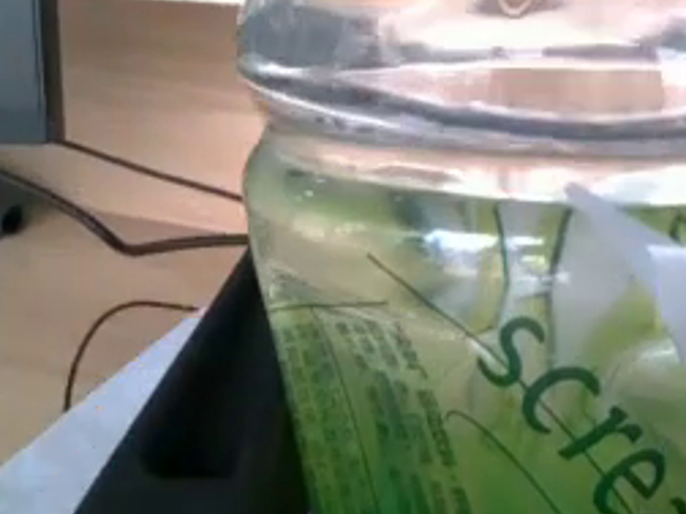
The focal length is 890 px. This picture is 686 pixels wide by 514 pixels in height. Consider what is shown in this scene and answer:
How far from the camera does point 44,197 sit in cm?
58.8

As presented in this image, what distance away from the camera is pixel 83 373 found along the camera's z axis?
0.427 metres

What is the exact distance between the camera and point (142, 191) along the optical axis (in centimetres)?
56.7

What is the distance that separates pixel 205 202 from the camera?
0.549m

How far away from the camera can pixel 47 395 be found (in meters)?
0.414

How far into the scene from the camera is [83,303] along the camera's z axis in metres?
0.486

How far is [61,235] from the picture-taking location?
55.8 centimetres

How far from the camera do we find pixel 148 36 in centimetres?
51.9

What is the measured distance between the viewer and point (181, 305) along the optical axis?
478 mm
